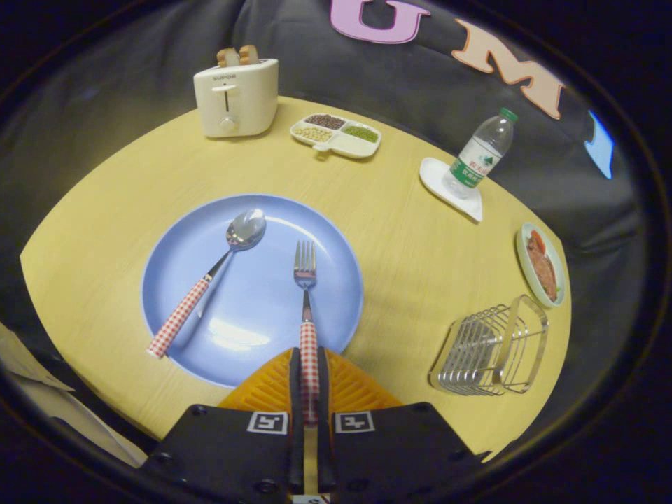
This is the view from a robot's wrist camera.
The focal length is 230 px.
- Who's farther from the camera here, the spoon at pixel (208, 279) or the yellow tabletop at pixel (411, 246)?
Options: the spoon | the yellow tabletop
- the yellow tabletop
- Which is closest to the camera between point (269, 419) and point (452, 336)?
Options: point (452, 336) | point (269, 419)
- point (269, 419)
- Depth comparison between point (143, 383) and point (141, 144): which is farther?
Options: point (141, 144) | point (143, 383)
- point (141, 144)
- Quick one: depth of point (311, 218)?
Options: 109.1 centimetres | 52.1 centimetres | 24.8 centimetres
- 24.8 centimetres
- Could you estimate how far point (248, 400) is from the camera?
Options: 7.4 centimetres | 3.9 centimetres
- 7.4 centimetres
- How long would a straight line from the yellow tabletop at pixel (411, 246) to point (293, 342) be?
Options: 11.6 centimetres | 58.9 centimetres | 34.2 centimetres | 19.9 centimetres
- 19.9 centimetres
